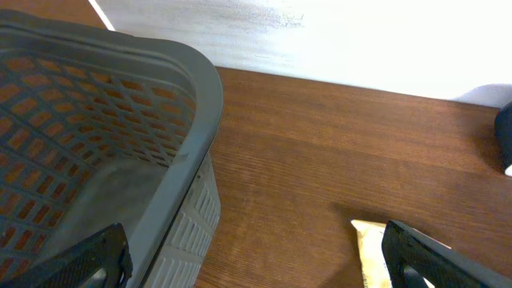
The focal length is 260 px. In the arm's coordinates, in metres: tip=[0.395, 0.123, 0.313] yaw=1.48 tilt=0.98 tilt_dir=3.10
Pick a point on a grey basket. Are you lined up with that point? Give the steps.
Grey basket: pixel (120, 104)
Where the gripper would land, going straight down: (272, 280)
Gap right in the image ≈ -0.165 m
Gap up in the image ≈ 0.167 m
Image right, in the arm's axes = (cos(yaw), sin(yaw)) = (cos(1.48), sin(1.48)) = (0.091, 0.996)
Image up, in the arm's axes = (-sin(yaw), cos(yaw)) = (-0.996, 0.091)
Move = gap right · image right + gap up · image up = -0.165 · (0.091, 0.996) + 0.167 · (-0.996, 0.091) = (-0.181, -0.149) m
Target = tip + move = (0.395, 0.123) + (-0.181, -0.149) = (0.214, -0.026) m
Distance to move = √((-0.181)² + (-0.149)²) = 0.234 m
Lined up (within 0.02 m)? 0.234 ≥ 0.02, so no
